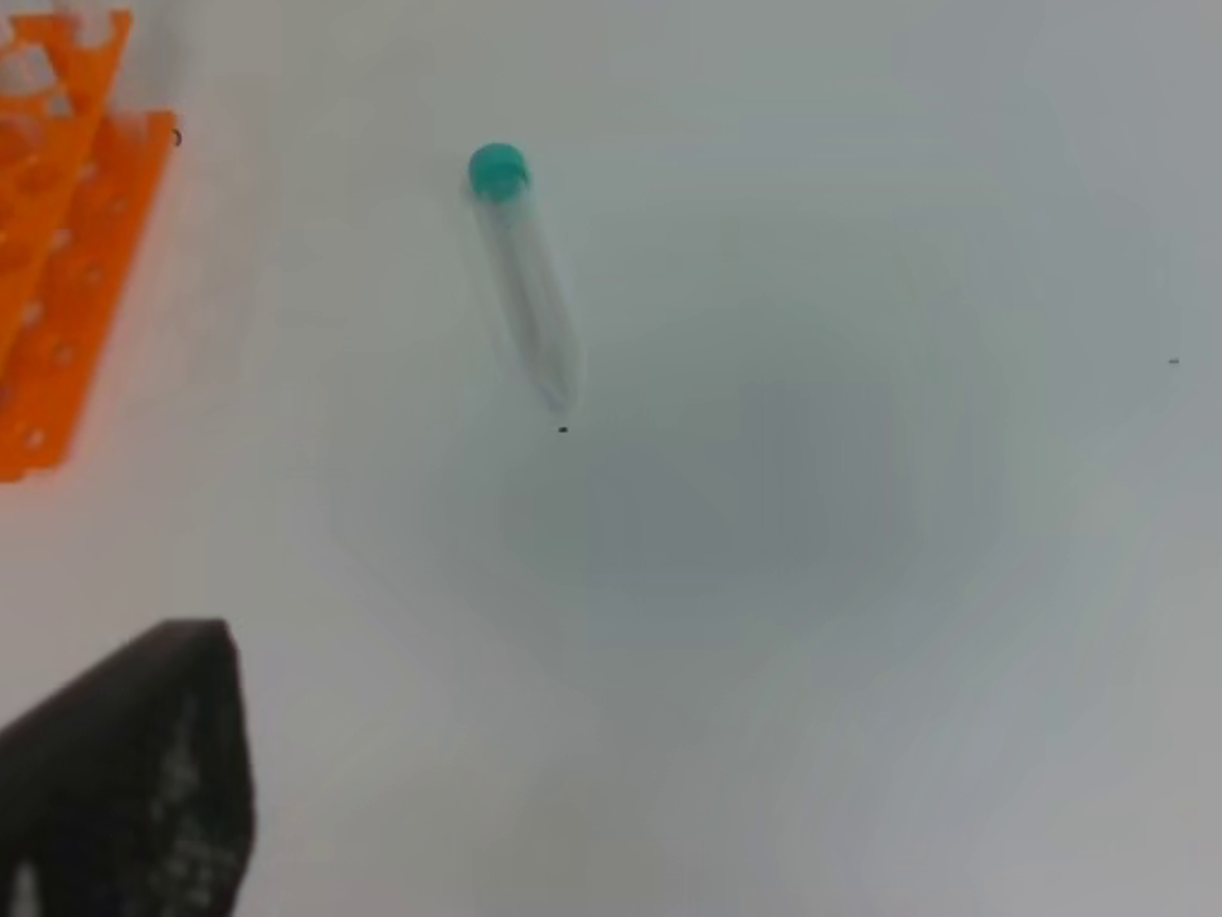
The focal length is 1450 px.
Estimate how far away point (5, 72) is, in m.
0.49
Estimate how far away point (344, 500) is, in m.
0.45
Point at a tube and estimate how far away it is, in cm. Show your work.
Location: (521, 273)
Edge pixels: (499, 289), (554, 273)
Apparent size = sqrt((554 - 499)^2 + (289 - 273)^2) = 57 px
Actual size: about 2.0 cm
Distance from the camera = focal length * actual size / apparent size = 1450 * 2.0 / 57 = 50.9 cm
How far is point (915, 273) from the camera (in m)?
0.51
